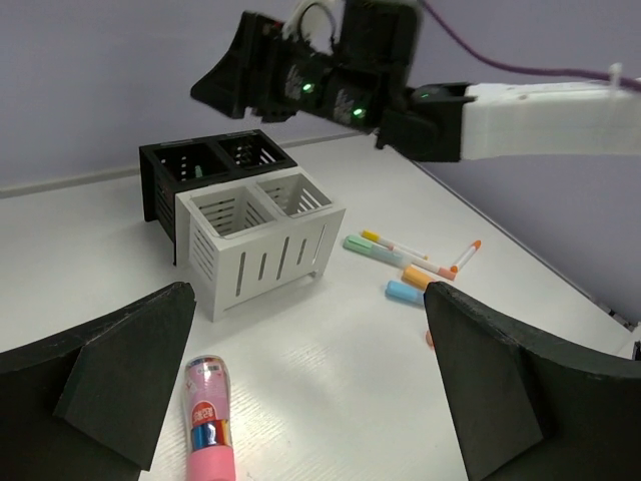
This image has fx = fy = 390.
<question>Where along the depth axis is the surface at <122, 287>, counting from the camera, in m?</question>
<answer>Its depth is about 0.502m.</answer>
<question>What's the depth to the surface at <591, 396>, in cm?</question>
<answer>Its depth is about 5.8cm.</answer>
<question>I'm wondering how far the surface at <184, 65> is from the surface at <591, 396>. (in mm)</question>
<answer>The distance is about 721mm.</answer>
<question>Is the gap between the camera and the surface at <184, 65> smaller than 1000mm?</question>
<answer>yep</answer>
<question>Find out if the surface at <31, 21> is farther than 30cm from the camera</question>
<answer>yep</answer>
